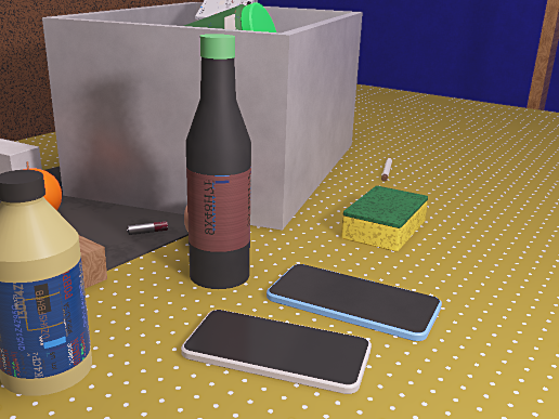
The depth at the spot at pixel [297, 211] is 0.77 m.
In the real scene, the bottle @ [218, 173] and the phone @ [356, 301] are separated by 0.17 m, point to point.
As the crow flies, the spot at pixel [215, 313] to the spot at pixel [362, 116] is 0.85 m.
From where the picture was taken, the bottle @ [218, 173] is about 0.54 m away.
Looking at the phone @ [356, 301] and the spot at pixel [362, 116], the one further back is the spot at pixel [362, 116].
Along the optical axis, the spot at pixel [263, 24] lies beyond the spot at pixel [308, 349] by 0.28 m.
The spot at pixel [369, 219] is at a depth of 0.68 m.
